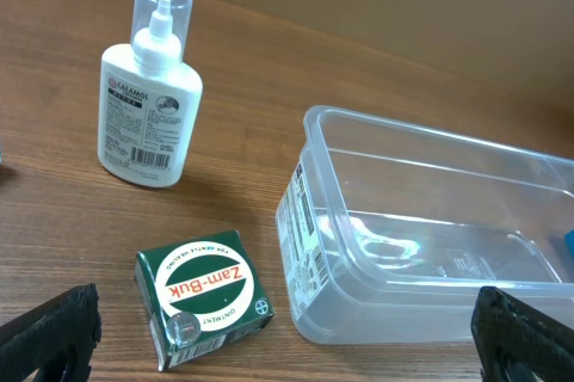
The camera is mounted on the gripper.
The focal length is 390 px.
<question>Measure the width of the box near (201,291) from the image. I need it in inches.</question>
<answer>2.5 inches</answer>
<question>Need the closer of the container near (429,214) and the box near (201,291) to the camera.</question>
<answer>The box is the nearer one.</answer>
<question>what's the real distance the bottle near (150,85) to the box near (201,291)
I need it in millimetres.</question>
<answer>About 121 millimetres apart.</answer>
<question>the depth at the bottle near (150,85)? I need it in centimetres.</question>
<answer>The camera is 22.5 centimetres from the bottle near (150,85).</answer>
